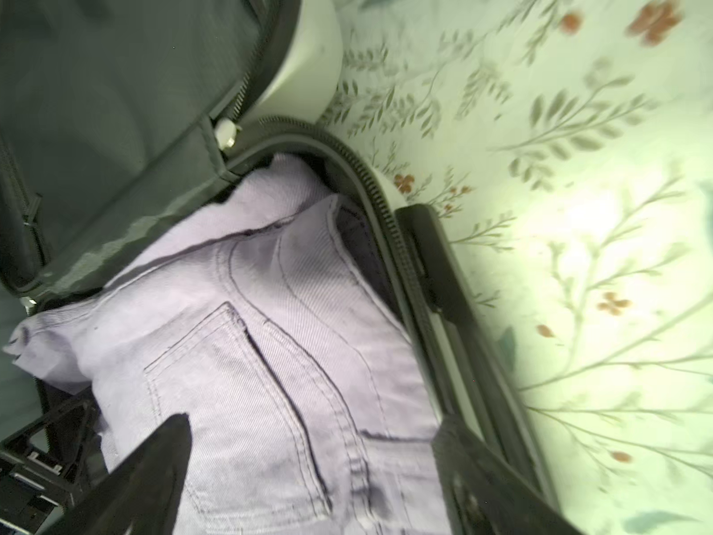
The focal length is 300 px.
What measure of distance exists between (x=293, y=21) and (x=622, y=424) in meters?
0.251

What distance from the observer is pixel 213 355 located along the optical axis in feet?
0.582

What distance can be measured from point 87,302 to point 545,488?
303 mm

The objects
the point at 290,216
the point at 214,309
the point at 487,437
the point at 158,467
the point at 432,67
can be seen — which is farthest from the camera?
the point at 432,67

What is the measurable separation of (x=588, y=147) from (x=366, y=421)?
17.2cm

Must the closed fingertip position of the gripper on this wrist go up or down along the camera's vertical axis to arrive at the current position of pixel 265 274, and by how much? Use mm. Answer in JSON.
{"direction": "up", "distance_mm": 45}

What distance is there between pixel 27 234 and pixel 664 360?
48.5 cm

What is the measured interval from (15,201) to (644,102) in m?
0.483

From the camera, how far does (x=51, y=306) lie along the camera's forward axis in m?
0.238

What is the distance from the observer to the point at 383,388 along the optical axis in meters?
0.137

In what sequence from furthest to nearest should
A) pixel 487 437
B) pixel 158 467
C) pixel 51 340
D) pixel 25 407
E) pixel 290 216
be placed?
pixel 25 407, pixel 51 340, pixel 290 216, pixel 487 437, pixel 158 467

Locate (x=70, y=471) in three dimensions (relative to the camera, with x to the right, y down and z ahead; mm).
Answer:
(-242, 163, 225)

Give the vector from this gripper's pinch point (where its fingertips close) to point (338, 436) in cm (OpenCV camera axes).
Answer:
(0.5, 3.0, 5.7)

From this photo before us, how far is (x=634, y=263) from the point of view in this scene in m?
0.174

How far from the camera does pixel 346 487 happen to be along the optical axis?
6.03 inches

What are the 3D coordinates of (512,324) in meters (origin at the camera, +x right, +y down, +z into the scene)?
(0.092, 0.032, 0.198)

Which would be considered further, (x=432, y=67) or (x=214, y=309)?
(x=432, y=67)

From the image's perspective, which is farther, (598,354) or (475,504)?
(598,354)

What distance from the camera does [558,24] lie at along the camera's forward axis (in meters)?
0.168

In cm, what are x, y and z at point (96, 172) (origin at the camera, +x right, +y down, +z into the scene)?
(-19.7, -6.8, 20.0)

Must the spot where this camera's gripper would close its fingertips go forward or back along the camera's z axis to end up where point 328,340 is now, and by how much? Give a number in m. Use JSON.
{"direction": "forward", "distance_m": 0.047}

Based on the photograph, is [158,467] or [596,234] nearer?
[158,467]

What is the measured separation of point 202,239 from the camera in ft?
0.547

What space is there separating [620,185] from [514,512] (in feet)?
0.539

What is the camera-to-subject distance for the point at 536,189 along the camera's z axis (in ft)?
0.600

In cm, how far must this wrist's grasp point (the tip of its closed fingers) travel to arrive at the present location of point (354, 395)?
5.2

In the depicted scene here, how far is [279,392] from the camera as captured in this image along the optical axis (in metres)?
0.164
